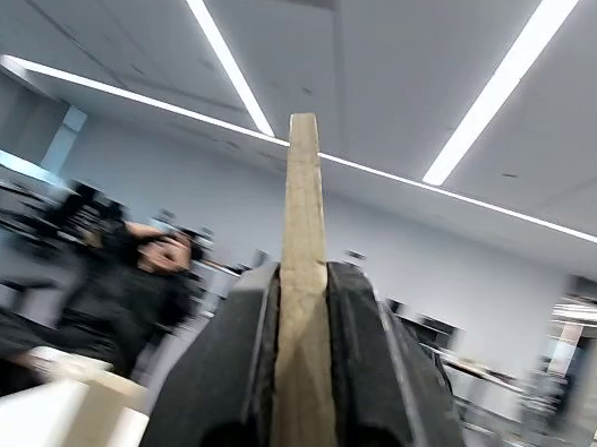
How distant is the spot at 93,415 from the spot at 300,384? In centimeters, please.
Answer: 25.2
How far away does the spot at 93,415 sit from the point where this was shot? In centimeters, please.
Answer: 24.1
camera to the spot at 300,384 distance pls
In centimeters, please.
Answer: 6.8
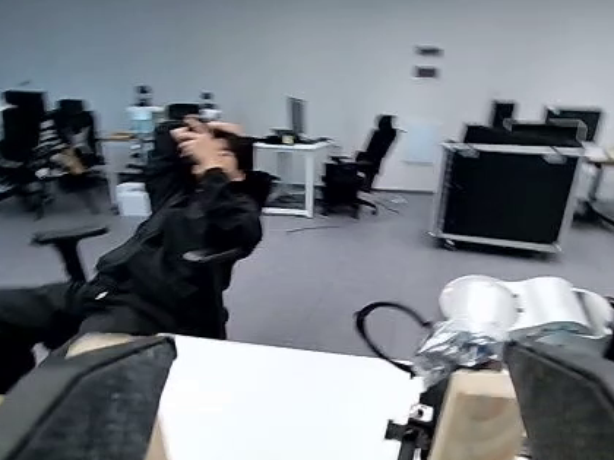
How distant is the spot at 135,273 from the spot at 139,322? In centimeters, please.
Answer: 18.2
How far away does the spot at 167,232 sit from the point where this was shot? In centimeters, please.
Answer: 137.5
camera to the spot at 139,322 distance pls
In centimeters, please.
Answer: 117.8
